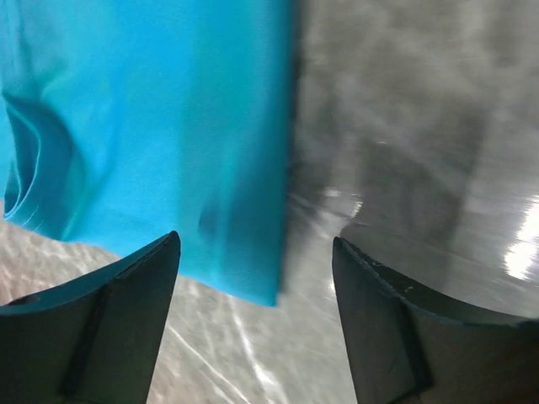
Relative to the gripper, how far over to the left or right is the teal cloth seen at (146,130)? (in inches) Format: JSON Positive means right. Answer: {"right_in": -2.5}
